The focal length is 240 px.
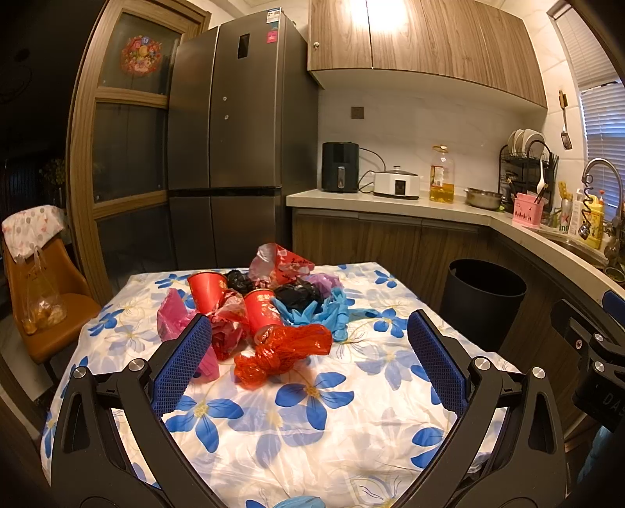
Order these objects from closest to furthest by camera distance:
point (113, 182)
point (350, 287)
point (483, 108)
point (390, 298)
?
point (390, 298) < point (350, 287) < point (113, 182) < point (483, 108)

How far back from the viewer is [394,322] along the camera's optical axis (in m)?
0.430

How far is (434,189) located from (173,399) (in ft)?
4.750

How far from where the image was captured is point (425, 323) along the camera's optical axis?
0.095 meters

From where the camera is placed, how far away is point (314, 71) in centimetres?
108.2

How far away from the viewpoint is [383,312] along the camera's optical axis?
46.8 centimetres

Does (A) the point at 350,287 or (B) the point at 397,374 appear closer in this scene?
(B) the point at 397,374

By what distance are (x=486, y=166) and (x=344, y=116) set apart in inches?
41.43

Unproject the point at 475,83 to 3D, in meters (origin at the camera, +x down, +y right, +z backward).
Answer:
(-0.913, 0.914, -0.830)

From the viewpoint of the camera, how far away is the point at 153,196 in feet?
3.727

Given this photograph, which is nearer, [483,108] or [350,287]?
[350,287]

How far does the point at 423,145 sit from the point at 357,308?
4.483 feet

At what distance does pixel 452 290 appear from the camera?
46.5 cm

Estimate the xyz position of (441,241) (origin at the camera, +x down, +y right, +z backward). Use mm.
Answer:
(-34, 604, -976)

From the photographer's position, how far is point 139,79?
0.811 m

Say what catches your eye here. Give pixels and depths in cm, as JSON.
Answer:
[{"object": "table", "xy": [313, 430], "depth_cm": 21.8}, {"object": "black bag", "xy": [299, 293], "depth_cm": 42.9}, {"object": "red plastic bag", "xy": [285, 350], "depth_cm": 26.8}, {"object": "pink bag", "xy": [176, 319], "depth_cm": 28.0}]

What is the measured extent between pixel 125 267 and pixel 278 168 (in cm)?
98.6

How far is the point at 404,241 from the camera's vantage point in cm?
103.0
